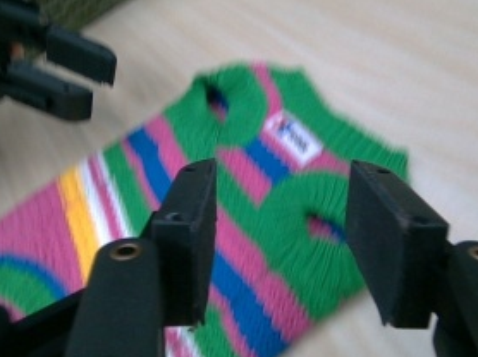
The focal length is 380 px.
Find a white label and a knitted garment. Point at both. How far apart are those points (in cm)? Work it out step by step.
White label: at (284, 129), depth ≈ 21.4 cm
Knitted garment: at (250, 119), depth ≈ 22.4 cm
Difference in the image plane ≈ 2.1 cm
Depth difference = 22.4 - 21.4 = 1.0 cm
Straight-line distance = √(difference in the image plane² + depth difference²) = √(2.1² + 1.0²) = 2.3 cm
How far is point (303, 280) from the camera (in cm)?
16.6
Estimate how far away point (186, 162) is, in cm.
21.6
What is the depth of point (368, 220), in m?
0.087
